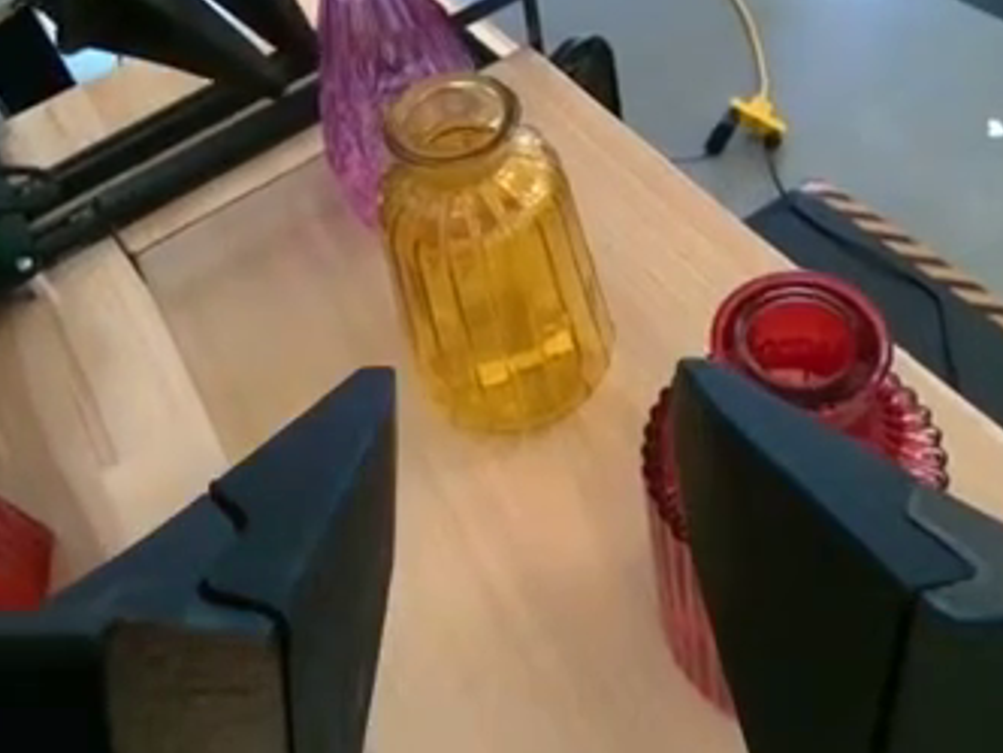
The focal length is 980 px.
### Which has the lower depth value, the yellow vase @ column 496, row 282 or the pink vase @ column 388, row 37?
The yellow vase

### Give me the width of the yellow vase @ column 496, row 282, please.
2.1 in

